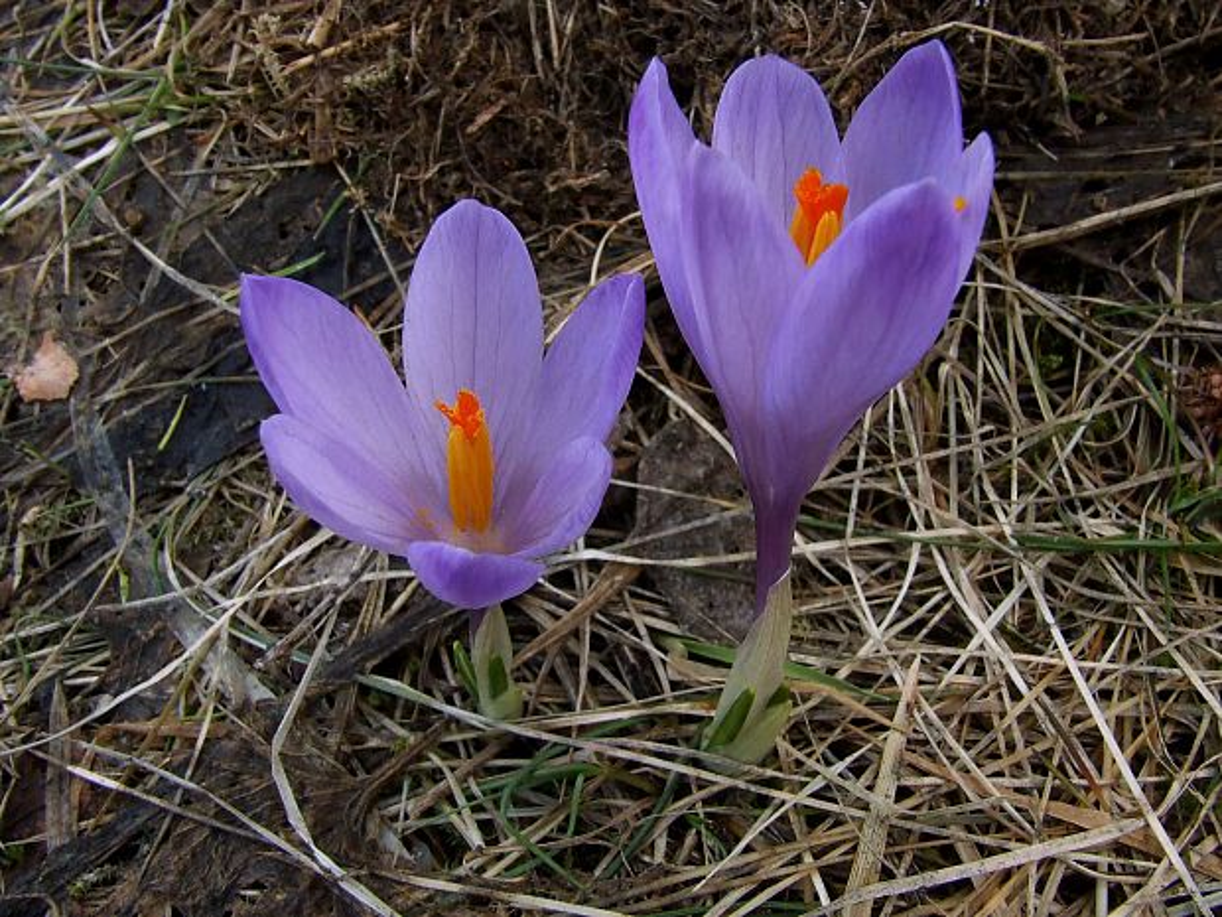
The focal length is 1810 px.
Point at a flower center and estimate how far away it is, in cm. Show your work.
Location: (468, 464)
Edges: (462, 389), (474, 531)
Size in pixels = sqrt((474 - 462)**2 + (531 - 389)**2) = 143 px
Actual size ~ 2.0 cm
Distance from the camera = focal length * actual size / size in pixels = 1810 * 2.0 / 143 = 25.3 cm
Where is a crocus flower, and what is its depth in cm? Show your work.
Location: (807, 273)
Edges: (736, 752), (818, 89)
Size in pixels = sqrt((818 - 736)**2 + (752 - 89)**2) = 668 px
Actual size ~ 8.4 cm
Distance from the camera = focal length * actual size / size in pixels = 1810 * 8.4 / 668 = 22.8 cm
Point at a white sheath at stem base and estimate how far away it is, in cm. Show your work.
Location: (757, 685)
Edges: (736, 760), (787, 572)
Size in pixels = sqrt((787 - 736)**2 + (760 - 572)**2) = 195 px
Actual size ~ 2.8 cm
Distance from the camera = focal length * actual size / size in pixels = 1810 * 2.8 / 195 = 26.0 cm
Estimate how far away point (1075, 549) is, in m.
0.30
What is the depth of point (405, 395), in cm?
26.4
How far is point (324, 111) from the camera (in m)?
0.34
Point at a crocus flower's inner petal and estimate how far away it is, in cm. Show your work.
Location: (736, 292)
Edges: (720, 154), (755, 486)
Size in pixels = sqrt((755 - 720)**2 + (486 - 154)**2) = 334 px
Actual size ~ 4.1 cm
Distance from the camera = focal length * actual size / size in pixels = 1810 * 4.1 / 334 = 22.2 cm
